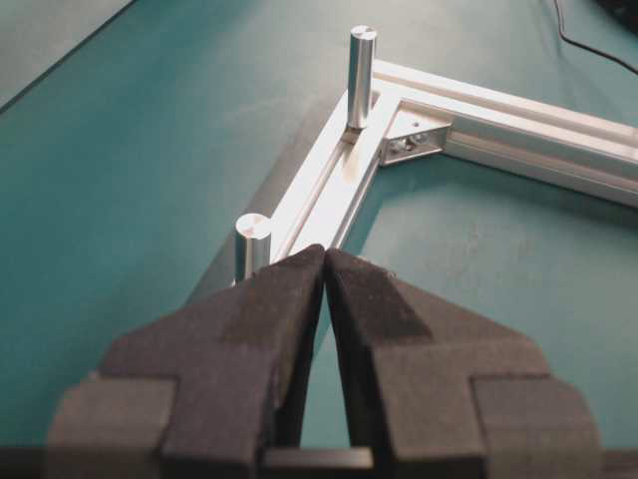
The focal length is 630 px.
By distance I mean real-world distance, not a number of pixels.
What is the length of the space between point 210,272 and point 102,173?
0.308ft

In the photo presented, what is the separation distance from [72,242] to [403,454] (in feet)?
0.885

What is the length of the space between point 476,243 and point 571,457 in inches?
10.32

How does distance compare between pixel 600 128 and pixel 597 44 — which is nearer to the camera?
pixel 600 128

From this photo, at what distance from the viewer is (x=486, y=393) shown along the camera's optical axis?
7.1 cm

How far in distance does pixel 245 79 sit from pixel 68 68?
115mm

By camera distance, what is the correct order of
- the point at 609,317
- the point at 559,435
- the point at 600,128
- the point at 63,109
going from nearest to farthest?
1. the point at 559,435
2. the point at 609,317
3. the point at 600,128
4. the point at 63,109

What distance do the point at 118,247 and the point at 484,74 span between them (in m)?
0.272

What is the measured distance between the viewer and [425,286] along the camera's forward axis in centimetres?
29.8

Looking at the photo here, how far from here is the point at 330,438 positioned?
9.56 inches

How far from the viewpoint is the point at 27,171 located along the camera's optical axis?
0.339 m

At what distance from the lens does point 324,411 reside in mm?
251

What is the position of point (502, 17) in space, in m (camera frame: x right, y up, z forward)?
(0.151, 0.169, 0.489)

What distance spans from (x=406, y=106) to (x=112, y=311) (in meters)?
0.195

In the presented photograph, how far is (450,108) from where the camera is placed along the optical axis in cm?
35.1

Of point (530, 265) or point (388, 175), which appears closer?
point (530, 265)

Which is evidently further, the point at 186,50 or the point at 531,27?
the point at 531,27

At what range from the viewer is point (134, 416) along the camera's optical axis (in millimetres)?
68

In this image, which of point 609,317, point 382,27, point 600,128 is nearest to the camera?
point 609,317

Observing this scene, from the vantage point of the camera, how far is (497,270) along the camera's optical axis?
308 mm

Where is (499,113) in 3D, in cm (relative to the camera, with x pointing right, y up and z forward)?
(10.8, 6.8, 35.5)

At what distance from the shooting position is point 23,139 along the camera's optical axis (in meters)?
0.358

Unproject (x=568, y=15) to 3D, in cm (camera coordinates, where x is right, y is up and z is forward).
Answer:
(20.6, 17.4, 49.8)
